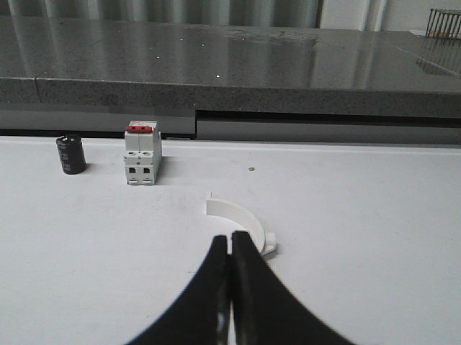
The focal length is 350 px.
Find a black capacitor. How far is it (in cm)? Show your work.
Location: (73, 162)
Edge pixels: (67, 135), (74, 174)
Span in the image = √((74 - 67)² + (174 - 135)²) = 40 px
Actual span ≈ 5.2 cm
Distance from the camera = focal length × actual span / span in the image = 350 × 5.2 / 40 = 45.5 cm
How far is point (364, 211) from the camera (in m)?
0.431
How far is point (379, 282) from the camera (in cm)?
33.6
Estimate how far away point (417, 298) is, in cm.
32.1
